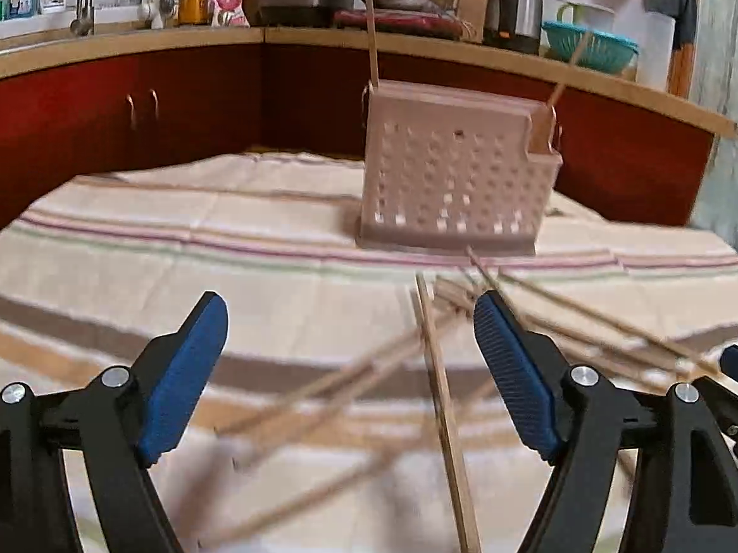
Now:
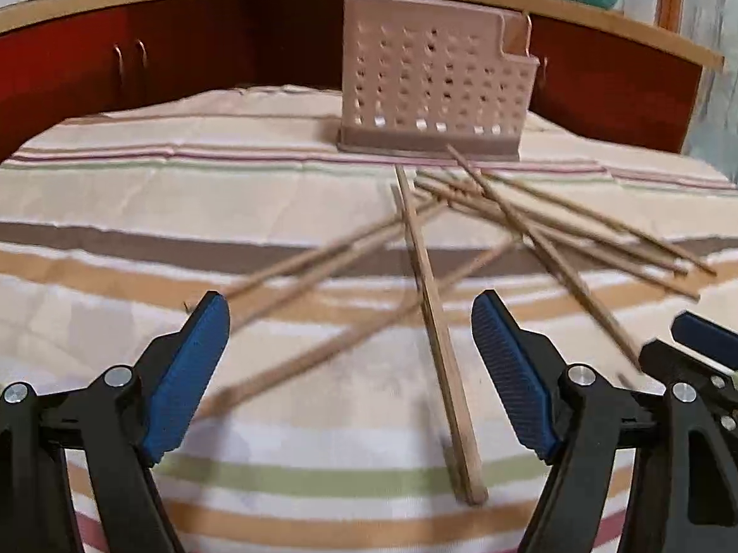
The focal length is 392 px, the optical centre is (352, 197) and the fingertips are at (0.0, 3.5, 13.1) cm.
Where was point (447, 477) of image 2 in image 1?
out of view
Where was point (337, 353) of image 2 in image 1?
[362, 481]
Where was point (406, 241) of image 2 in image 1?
[425, 359]
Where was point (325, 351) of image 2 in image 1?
[350, 480]
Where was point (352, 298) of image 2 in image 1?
[375, 424]
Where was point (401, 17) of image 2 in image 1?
[428, 118]
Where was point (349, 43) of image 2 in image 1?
[374, 141]
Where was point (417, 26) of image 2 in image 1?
[443, 128]
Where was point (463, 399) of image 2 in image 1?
[472, 518]
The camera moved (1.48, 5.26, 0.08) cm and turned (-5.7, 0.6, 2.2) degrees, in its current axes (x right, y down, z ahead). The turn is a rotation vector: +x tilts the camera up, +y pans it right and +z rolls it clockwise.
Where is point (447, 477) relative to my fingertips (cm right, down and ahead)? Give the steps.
In image 1: out of view, so can't triangulate
Estimated depth ≈ 11.7 cm
Right of the camera ≈ 3.6 cm
Down from the camera ≈ 10.6 cm
From the fingertips = (right, down, depth) - fingertips = (3.6, 10.6, 11.7) - (0.0, 3.5, 13.1) = (3.6, 7.1, -1.4) cm
Between the fingers? no
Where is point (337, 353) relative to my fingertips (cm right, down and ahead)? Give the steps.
In image 1: (362, 481)
Lens distortion: too large to triangulate
Estimated depth ≈ 17.1 cm
Right of the camera ≈ -0.7 cm
Down from the camera ≈ 7.2 cm
From the fingertips = (right, down, depth) - fingertips = (-0.7, 7.2, 17.1) - (0.0, 3.5, 13.1) = (-0.7, 3.7, 4.0) cm
Between the fingers? no
